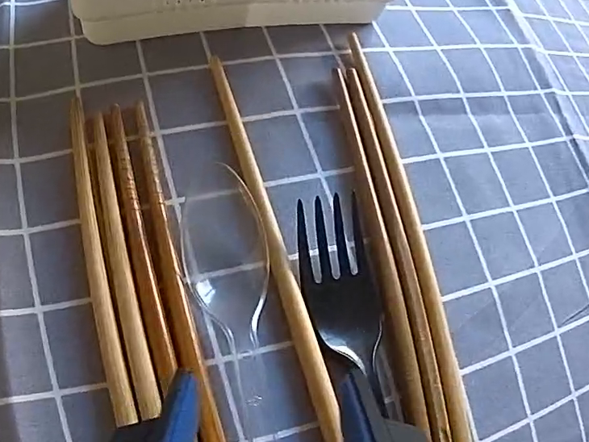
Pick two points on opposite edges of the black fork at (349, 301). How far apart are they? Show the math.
Actual size ≈ 2.5 cm
Edge pixels: (308, 312), (379, 294)
Apparent size = sqrt((379 - 308)^2 + (312 - 294)^2) = 73 px
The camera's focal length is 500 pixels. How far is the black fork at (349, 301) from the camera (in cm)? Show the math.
Depth = focal length * actual size / apparent size = 500 * 2.5 / 73 = 17.1 cm
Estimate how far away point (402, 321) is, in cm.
16.2
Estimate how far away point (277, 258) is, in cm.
16.3
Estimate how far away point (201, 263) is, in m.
0.16
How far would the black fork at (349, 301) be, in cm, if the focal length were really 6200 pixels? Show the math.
Depth = focal length * actual size / apparent size = 6200 * 2.5 / 73 = 212.3 cm
